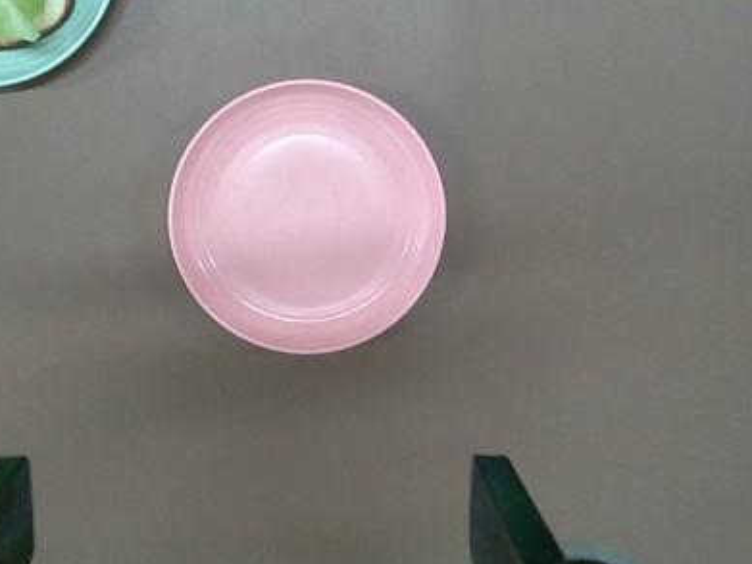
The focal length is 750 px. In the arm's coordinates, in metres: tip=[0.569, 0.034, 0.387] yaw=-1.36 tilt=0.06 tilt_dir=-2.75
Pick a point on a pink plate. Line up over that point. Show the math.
Pink plate: pixel (304, 220)
Going straight down, the gripper lands at: (281, 200)
Offset right in the image: about 0.017 m
Offset up in the image: about -0.016 m
Image right, in the arm's axes = (cos(yaw), sin(yaw)) = (cos(-1.36), sin(-1.36)) = (0.209, -0.978)
Image up, in the arm's axes = (-sin(yaw), cos(yaw)) = (0.978, 0.209)
Move = offset right * image right + offset up * image up = 0.017 * (0.209, -0.978) + (-0.016) * (0.978, 0.209) = (-0.012, -0.020) m
New position = tip + move = (0.569, 0.034) + (-0.012, -0.020) = (0.557, 0.014) m
Distance to move = sqrt((-0.012)^2 + (-0.020)^2) = 0.023 m
Lined up to begin with (within 0.02 m)? 0.023 >= 0.02, so no
